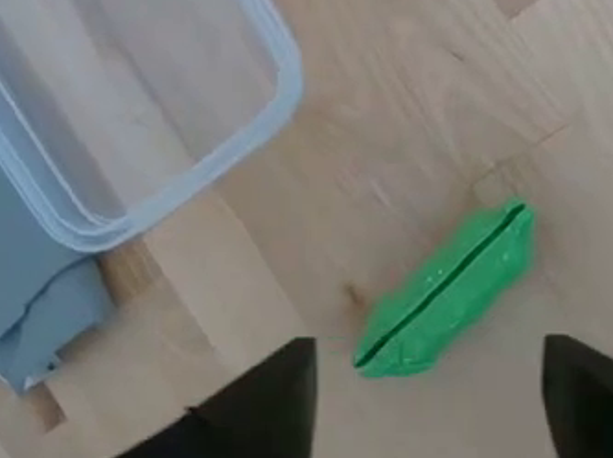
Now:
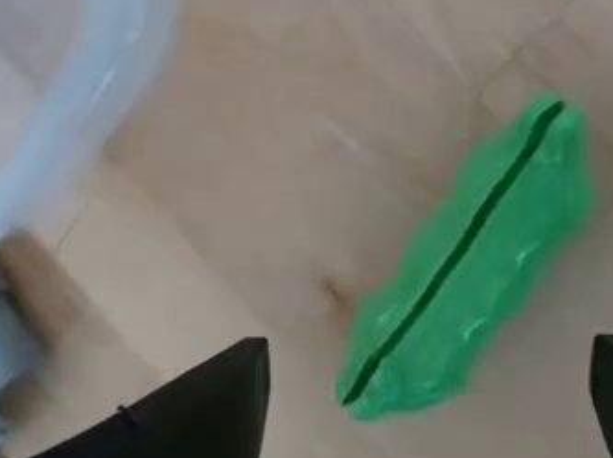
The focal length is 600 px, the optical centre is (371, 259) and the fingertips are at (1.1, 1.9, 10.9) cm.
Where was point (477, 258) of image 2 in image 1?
[460, 285]
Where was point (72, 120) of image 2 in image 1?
[219, 168]
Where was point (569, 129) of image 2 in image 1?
[526, 220]
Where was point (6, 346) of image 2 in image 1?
[98, 296]
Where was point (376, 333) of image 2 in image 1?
[386, 323]
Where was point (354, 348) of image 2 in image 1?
[368, 331]
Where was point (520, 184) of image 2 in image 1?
[494, 245]
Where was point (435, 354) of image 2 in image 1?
[423, 340]
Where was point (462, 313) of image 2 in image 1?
[444, 317]
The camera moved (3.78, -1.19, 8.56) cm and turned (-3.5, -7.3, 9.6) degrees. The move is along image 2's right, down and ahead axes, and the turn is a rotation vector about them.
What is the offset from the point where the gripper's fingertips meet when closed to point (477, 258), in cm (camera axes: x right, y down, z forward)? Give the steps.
Match in image 1: (460, 285)
Lens distortion: small
Without the rotation = (460, 285) rotated by (3.5, 7.3, -9.6) degrees = (540, 227)
Parallax in x = 540 - 477 = 63 px
Pixels from centre = 540 - 371 = 169 px
Depth = (focal length * move right - pixels from centre * move ahead) / parallax = (600 * 3.78 - 169 * 8.56) / 63 = (2268 - 1446.64) / 63 = 821.36 / 63 = 13.0 cm
Right of the camera = (x - centre x) * depth / focal length = (477 - 371) * 13.0 / 600 = 2.3 cm
Down from the camera = (y - centre y) * depth / focal length = (258 - 259) * 13.0 / 600 = 0.0 cm
Offset = (right, down, depth) - fingertips = (2.3, 0.0, 13.0) - (1.1, 1.9, 10.9) = (1.2, -1.9, 2.1) cm
Between the fingers? no
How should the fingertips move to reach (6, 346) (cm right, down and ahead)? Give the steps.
Match in image 1: (98, 296)
Lens distortion: small
Without the rotation = (98, 296) rotated by (3.5, 7.3, -9.6) degrees = (193, 295)
Parallax in x = 193 - 6 = 187 px
Pixels from centre = 193 - 371 = -178 px
Depth = (focal length * move right - pixels from centre * move ahead) / parallax = (600 * 3.78 - (-178) * 8.56) / 187 = (2268 - (-1523.68)) / 187 = 3791.68 / 187 = 20.3 cm
Right of the camera ~ -12.5 cm
Down from the camera ~ 3.0 cm
Offset = (right, down, depth) - fingertips = (-12.5, 3.0, 20.3) - (1.1, 1.9, 10.9) = (-13.6, 1.1, 9.4) cm
Between the fingers? no
